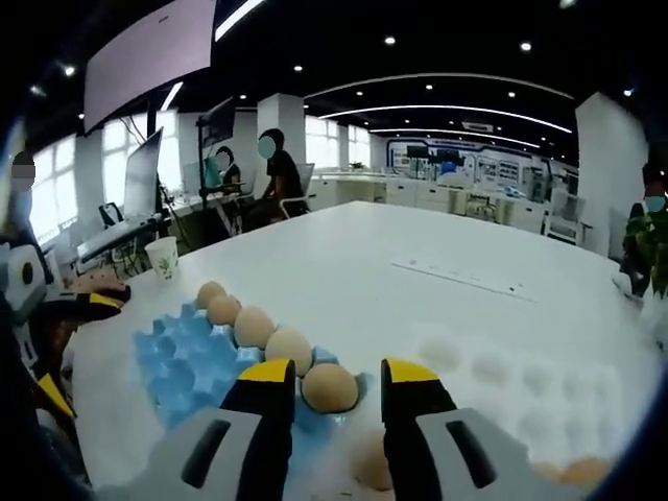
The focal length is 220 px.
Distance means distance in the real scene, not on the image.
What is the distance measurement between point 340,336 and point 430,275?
0.212 m

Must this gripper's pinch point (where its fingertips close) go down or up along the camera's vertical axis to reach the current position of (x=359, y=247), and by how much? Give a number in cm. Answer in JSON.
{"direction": "up", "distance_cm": 8.0}

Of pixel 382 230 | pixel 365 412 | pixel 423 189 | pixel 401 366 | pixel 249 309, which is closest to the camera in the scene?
pixel 401 366

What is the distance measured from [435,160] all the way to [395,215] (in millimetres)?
5115

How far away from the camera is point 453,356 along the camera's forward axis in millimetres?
161

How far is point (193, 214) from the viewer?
1702mm

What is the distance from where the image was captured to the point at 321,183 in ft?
10.439

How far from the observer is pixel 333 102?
4434mm

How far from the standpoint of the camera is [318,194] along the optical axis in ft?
10.739

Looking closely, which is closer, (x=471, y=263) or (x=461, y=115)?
(x=471, y=263)

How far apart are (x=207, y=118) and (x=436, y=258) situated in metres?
1.912

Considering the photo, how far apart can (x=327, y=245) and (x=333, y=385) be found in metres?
0.400

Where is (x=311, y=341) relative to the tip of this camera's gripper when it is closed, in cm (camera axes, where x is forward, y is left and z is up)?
(10.5, 4.0, -3.7)

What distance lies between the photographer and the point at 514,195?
2064mm

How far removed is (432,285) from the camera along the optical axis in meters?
0.333

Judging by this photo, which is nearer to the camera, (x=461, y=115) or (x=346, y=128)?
(x=461, y=115)

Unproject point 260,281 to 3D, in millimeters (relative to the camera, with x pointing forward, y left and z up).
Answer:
(362, 132, -38)

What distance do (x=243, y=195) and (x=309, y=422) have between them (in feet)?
8.482

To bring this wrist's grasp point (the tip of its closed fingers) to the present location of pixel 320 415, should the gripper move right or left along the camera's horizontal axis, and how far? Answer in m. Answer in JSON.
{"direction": "left", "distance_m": 0.022}

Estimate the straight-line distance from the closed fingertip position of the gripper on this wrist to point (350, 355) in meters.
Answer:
0.096

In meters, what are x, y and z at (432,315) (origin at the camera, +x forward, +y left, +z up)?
(0.264, -0.125, -0.074)

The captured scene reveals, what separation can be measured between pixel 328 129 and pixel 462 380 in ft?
21.187

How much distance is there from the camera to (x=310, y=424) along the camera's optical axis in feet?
0.374

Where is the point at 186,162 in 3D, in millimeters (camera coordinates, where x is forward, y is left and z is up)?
(3356, 3035, 1946)

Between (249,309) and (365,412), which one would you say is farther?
(249,309)

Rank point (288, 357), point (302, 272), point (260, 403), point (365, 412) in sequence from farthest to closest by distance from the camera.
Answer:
point (302, 272) → point (288, 357) → point (365, 412) → point (260, 403)

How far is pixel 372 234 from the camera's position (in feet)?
1.902
